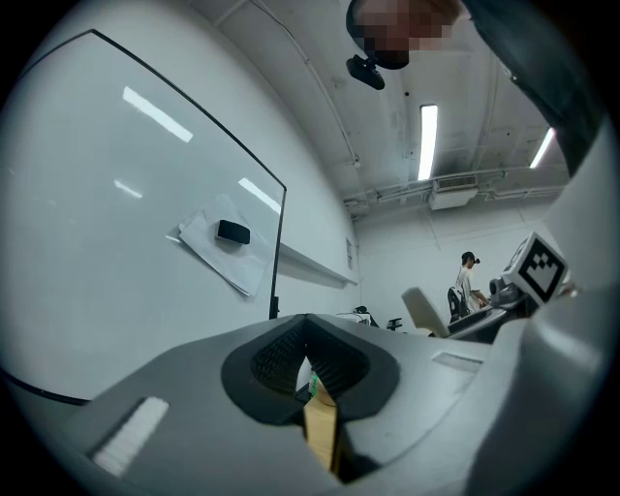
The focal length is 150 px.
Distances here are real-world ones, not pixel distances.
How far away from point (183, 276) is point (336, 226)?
6.894 ft

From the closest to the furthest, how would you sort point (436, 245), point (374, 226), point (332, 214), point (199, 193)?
point (199, 193)
point (332, 214)
point (436, 245)
point (374, 226)

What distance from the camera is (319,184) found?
1.831m

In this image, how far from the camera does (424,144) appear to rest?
55.55 inches

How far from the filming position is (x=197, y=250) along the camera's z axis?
0.339 metres

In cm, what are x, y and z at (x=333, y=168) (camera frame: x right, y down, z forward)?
(40.2, -130.8, 224.1)

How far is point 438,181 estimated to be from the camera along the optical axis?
2.132 meters

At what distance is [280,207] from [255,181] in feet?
0.594

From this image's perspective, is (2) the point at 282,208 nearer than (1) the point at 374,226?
Yes

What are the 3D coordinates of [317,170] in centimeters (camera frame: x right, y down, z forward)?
(10.7, -105.7, 187.5)

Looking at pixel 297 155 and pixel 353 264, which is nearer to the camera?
pixel 297 155

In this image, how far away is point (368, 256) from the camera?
3217 mm

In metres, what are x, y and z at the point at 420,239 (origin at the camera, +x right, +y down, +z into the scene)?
(2.449, -0.153, 2.766)

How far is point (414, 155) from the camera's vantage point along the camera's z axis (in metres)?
2.019

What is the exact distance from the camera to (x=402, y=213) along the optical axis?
10.323ft

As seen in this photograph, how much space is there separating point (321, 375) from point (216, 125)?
2.416 ft

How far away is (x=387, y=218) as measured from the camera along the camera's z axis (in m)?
3.283

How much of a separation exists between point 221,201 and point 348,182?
260.6cm

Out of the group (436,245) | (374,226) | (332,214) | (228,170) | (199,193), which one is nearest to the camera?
(199,193)

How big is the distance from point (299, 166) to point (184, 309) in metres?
1.508

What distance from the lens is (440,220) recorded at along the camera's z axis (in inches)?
105.14

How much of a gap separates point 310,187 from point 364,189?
68.86 inches

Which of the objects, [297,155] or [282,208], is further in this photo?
[297,155]
